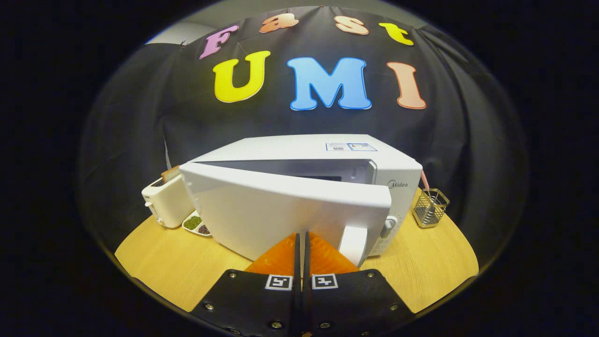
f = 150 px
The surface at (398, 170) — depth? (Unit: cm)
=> roughly 15.8 centimetres
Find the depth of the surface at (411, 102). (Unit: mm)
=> roughly 469 millimetres
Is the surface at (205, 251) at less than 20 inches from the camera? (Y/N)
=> Y
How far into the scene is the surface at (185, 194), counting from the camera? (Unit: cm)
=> roughly 42.3 centimetres
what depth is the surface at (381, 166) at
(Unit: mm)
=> roughly 159 millimetres
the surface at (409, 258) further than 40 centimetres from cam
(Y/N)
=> N
